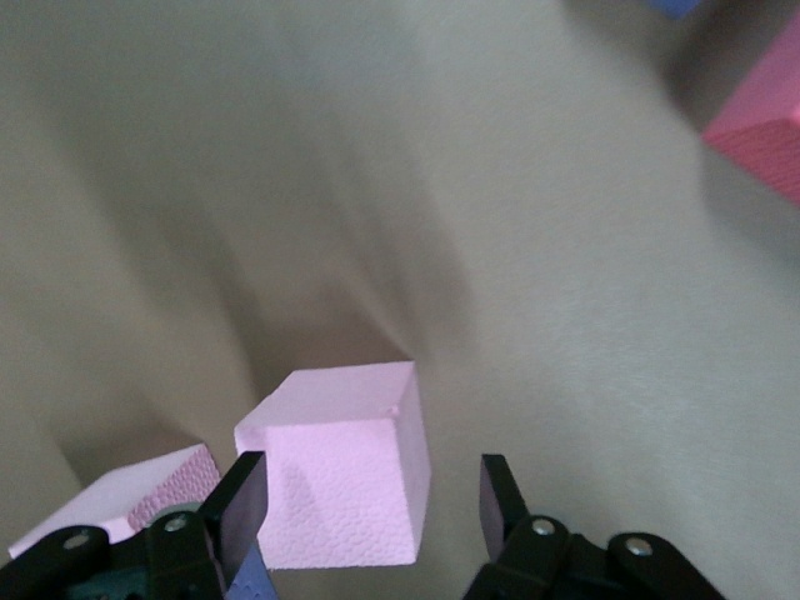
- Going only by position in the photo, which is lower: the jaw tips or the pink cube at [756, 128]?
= the jaw tips
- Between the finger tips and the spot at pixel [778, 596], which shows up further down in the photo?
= the spot at pixel [778, 596]
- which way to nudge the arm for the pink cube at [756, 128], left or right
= right
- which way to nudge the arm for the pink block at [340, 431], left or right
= left
